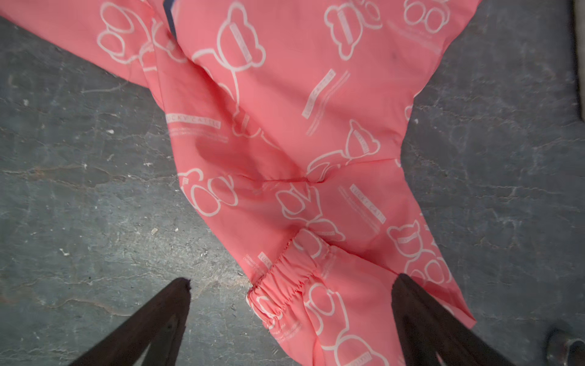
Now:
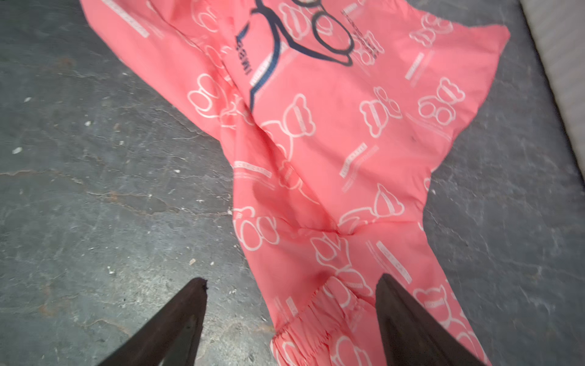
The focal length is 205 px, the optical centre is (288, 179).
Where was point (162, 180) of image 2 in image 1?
[95, 145]
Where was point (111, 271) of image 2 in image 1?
[65, 253]
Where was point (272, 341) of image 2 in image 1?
[247, 296]
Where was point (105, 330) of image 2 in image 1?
[78, 308]
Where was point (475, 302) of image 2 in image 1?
[447, 229]
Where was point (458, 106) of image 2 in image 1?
[453, 4]
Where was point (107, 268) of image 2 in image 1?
[60, 250]
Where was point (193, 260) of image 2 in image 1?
[155, 229]
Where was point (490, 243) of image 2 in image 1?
[470, 170]
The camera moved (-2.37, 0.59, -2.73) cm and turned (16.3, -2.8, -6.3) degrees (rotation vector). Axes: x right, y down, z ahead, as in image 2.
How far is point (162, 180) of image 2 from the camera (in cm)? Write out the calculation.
Same point in image 1: (95, 145)
Lens distortion: small
Without the rotation = (95, 145) rotated by (-16.3, 2.8, 6.3) degrees = (118, 185)
Shift in x = 118 - 162 = -44 px
Pixels from centre = 118 - 288 = -170 px
Depth = (focal length × move right - pixels from centre × move ahead) / shift = (205 × (-2.37) - (-170) × (-2.73)) / (-44) = (-485.85 - 464.1) / (-44) = -949.95 / (-44) = 21.6 cm
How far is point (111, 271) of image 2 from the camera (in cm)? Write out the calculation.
Same point in image 1: (65, 253)
Lens distortion: small, but non-square pixels can throw off triangulation
Depth by eye ≈ 18.6 cm
